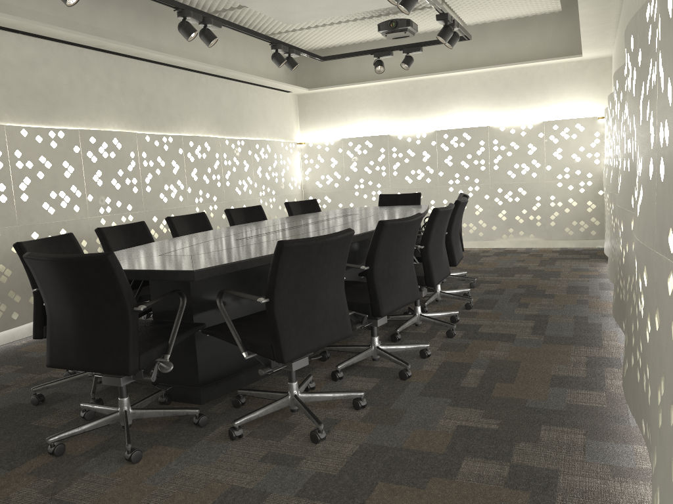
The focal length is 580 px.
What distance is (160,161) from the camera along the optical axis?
517cm

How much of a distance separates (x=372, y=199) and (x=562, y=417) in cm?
534

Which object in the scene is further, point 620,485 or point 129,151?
point 129,151

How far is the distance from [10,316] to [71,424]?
5.51 ft

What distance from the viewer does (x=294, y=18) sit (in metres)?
4.38

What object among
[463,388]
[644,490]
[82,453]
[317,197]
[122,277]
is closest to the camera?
[644,490]

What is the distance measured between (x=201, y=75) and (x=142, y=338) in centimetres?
408

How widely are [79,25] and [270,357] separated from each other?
349 centimetres

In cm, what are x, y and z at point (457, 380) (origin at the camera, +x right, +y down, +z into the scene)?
(55, 59, 267)

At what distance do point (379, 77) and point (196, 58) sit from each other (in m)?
2.41

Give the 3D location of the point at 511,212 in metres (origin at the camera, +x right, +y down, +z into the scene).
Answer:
(1.98, -0.44, 6.59)

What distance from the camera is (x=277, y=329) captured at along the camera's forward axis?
2.07m

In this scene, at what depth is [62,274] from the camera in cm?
204

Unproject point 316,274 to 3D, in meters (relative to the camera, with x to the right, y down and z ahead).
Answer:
(-0.07, 0.08, 2.17)

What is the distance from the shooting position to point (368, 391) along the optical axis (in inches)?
102

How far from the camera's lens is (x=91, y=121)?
14.6 feet

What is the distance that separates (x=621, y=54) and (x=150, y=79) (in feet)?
12.4

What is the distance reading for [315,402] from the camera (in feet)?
8.23

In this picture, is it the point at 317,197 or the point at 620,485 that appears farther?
the point at 317,197

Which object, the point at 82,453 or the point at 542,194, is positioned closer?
the point at 82,453

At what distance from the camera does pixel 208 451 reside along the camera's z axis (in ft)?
6.95

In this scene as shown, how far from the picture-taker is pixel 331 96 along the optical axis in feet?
24.3

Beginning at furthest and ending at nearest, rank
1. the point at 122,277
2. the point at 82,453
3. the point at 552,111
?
the point at 552,111 > the point at 82,453 > the point at 122,277
